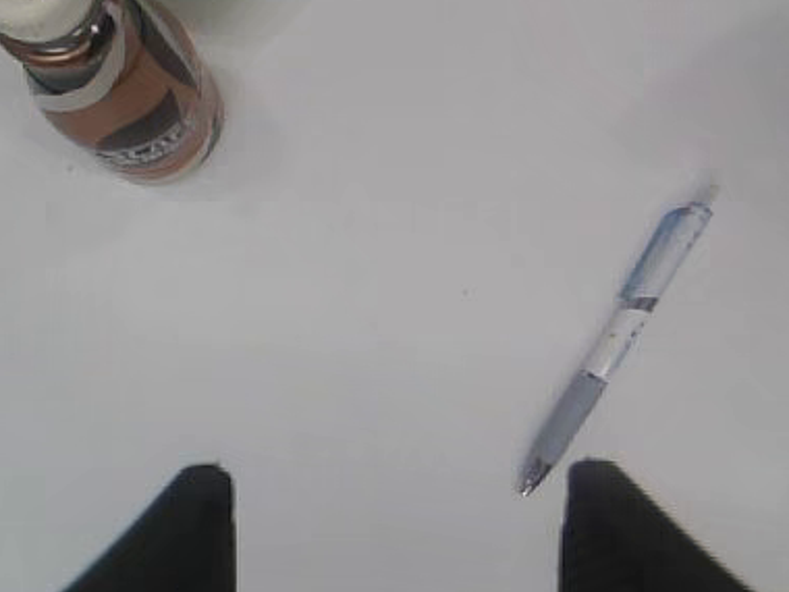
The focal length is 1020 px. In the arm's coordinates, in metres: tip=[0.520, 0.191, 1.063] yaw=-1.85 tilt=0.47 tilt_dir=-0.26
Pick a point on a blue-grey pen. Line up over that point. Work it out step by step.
Blue-grey pen: pixel (684, 223)
Spot straight below the gripper: (395, 421)
Offset right in the picture ≈ 0.117 m
Offset up in the picture ≈ 0.082 m
Picture right, in the arm's axes = (cos(yaw), sin(yaw)) = (cos(-1.85), sin(-1.85)) = (-0.276, -0.961)
Picture up, in the arm's axes = (-sin(yaw), cos(yaw)) = (0.961, -0.276)
Move = offset right · picture right + offset up · picture up = 0.117 · (-0.276, -0.961) + 0.082 · (0.961, -0.276) = (0.047, -0.135) m
Target = tip + move = (0.520, 0.191) + (0.047, -0.135) = (0.567, 0.056) m
Length of the move = √(0.047² + (-0.135)²) = 0.143 m
Lined up to begin with (within 0.02 m)? 0.143 ≥ 0.02, so no
